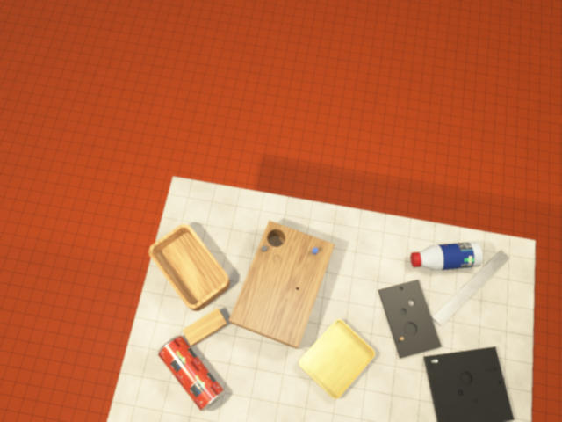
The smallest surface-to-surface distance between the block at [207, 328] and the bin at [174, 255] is 1.8 cm.
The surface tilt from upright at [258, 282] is 90°.
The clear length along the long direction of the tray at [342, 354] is 11.1 cm.
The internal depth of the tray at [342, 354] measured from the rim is 1.7 cm.
